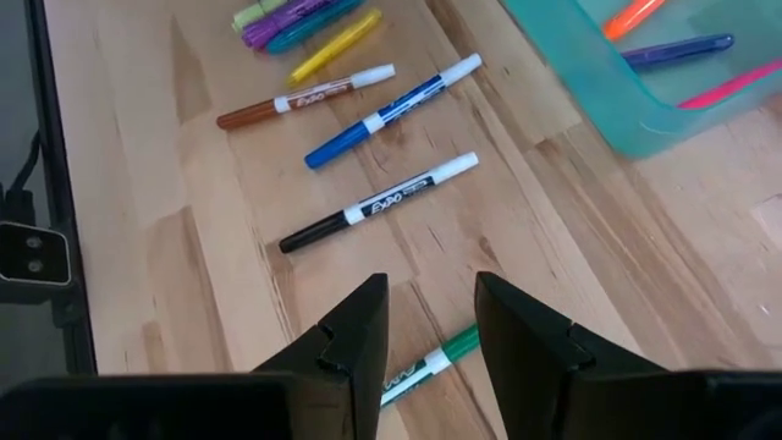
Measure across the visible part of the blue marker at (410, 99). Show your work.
Physical span ≈ 13.5 cm
Endpoints: (307, 164), (479, 57)
Span in the image = √((479 − 307)² + (164 − 57)²) = 203 px
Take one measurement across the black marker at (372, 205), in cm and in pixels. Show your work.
Physical span ≈ 13.6 cm
Endpoints: (280, 248), (476, 158)
Span in the image = √((476 − 280)² + (248 − 158)²) = 216 px
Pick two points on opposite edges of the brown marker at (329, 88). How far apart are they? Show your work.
Physical span ≈ 13.5 cm
Endpoints: (218, 125), (394, 68)
Span in the image = √((394 − 218)² + (125 − 68)²) = 185 px
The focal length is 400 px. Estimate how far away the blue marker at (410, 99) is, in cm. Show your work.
Depth = focal length × physical span ÷ span in the image = 400 × 13.5 ÷ 203 = 26.6 cm
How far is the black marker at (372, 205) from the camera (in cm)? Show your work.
Depth = focal length × physical span ÷ span in the image = 400 × 13.6 ÷ 216 = 25.2 cm
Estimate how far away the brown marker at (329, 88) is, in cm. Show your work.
Depth = focal length × physical span ÷ span in the image = 400 × 13.5 ÷ 185 = 29.2 cm
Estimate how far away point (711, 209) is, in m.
0.22
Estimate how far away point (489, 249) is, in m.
0.23
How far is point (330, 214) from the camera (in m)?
0.26
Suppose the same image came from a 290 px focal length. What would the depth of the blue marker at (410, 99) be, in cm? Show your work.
Depth = focal length × physical span ÷ span in the image = 290 × 13.5 ÷ 203 = 19.3 cm
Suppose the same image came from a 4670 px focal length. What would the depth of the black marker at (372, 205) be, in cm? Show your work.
Depth = focal length × physical span ÷ span in the image = 4670 × 13.6 ÷ 216 = 294.0 cm
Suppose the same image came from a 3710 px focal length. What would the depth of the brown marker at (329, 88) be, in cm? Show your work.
Depth = focal length × physical span ÷ span in the image = 3710 × 13.5 ÷ 185 = 270.7 cm
